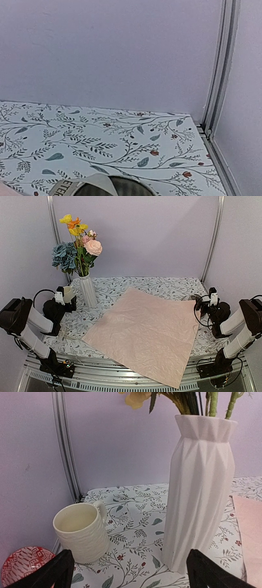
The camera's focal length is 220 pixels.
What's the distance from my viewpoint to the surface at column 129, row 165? roughly 34.5cm
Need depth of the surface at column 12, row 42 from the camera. roughly 45.9cm
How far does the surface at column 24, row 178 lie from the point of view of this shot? roughly 28.7cm
